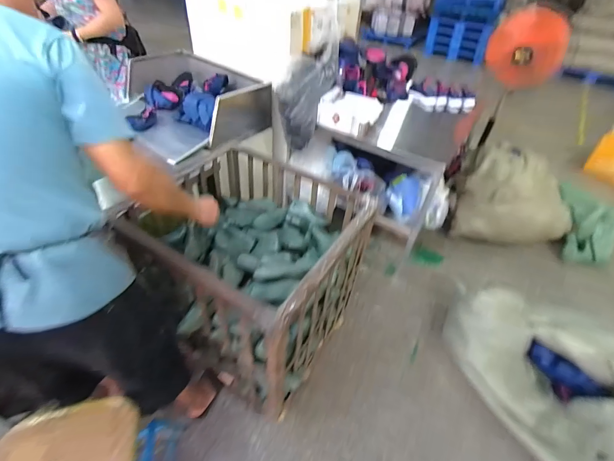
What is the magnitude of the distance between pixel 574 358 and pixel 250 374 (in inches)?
52.71

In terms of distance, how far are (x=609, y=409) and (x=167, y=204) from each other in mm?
1671

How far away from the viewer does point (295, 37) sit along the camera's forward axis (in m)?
1.447

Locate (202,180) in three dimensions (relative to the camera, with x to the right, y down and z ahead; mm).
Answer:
(-437, -210, 1340)

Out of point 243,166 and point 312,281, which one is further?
point 243,166

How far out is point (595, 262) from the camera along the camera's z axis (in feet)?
6.878

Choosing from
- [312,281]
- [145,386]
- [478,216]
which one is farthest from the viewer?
[478,216]

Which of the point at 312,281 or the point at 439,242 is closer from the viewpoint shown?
the point at 312,281

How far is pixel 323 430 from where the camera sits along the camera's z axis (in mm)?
1313

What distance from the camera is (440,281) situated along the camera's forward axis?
6.535 feet

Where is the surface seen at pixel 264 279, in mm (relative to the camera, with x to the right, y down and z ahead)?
(-133, 153, 1004)

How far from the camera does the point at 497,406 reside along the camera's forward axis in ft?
4.534

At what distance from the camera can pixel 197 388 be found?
134.3 centimetres

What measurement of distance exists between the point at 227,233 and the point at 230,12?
1.071 m

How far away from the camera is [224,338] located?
3.345 ft

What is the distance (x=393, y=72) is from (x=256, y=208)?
1.324 meters

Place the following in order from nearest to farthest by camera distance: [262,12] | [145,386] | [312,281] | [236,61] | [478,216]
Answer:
[312,281], [145,386], [262,12], [236,61], [478,216]

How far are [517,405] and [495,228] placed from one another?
106.6 centimetres

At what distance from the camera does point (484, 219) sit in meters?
2.070

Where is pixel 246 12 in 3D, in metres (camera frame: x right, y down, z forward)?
(-0.288, -1.032, 1.526)

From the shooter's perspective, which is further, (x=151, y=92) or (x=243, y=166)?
(x=151, y=92)

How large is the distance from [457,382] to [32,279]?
1.561 metres

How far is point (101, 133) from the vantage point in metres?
0.678
